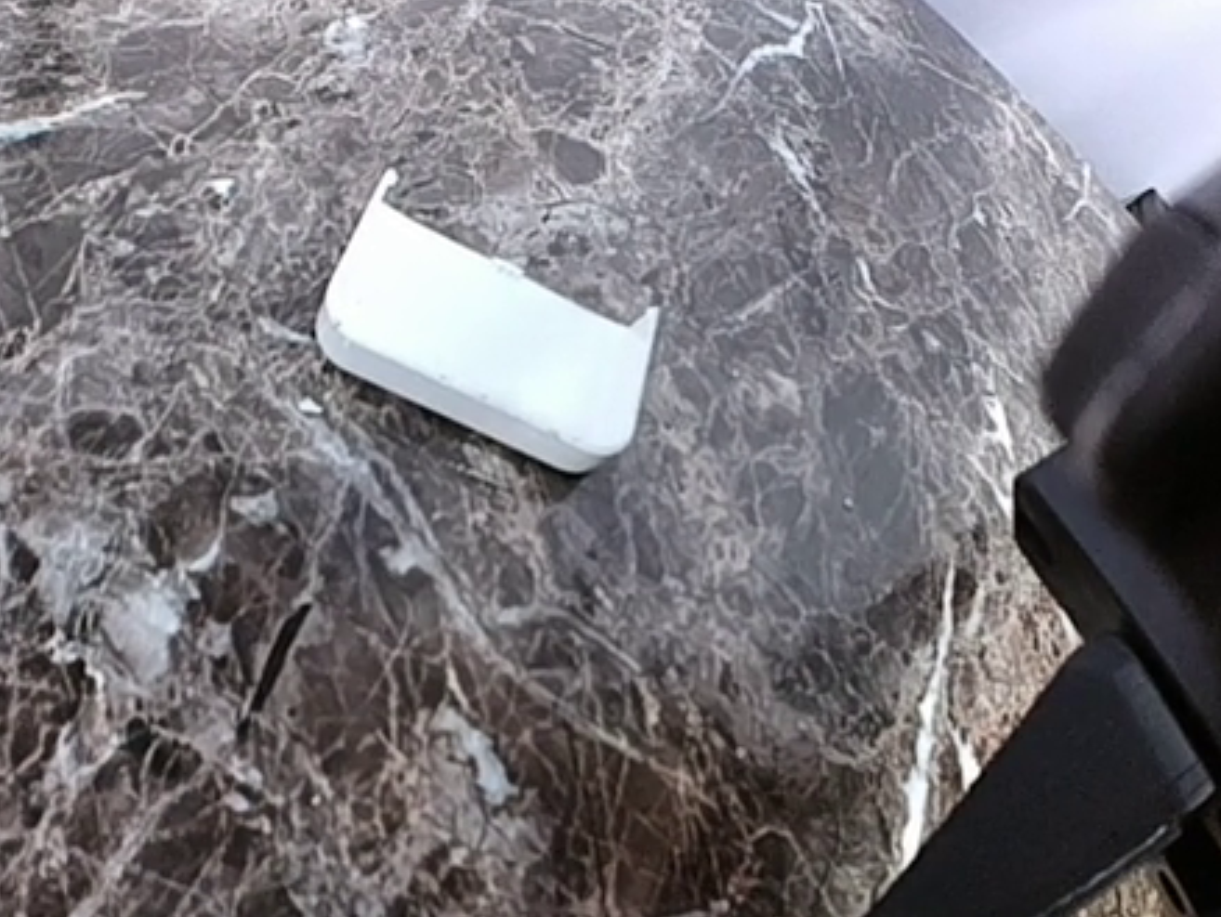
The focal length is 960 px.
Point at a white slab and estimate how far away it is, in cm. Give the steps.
Pixel: (427, 319)
Opposite edges: (344, 258), (640, 406)
Apparent size = √((640 − 344)² + (406 − 258)²) = 331 px
True size ≈ 5.5 cm
Depth = focal length × true size ÷ apparent size = 960 × 5.5 ÷ 331 = 16.0 cm
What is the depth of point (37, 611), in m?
0.11
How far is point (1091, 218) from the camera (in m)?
0.37
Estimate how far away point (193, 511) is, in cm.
12.3
